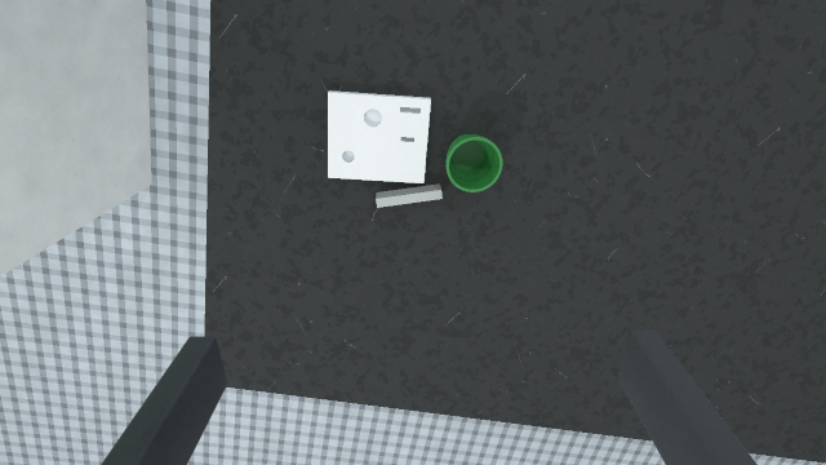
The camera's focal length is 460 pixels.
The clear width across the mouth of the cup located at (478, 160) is 4.4 centimeters.
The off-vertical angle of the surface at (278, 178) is 90 deg.
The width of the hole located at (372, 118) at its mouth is 1.6 centimeters.
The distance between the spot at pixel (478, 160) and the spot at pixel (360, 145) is 11.3 centimeters.
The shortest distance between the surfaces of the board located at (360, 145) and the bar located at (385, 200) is 0.6 centimeters.
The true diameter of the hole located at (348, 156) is 1.2 centimeters.
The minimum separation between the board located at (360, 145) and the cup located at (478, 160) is 1.9 centimeters.
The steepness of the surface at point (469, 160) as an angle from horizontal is 1 deg.
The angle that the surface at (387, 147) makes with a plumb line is 90 deg.
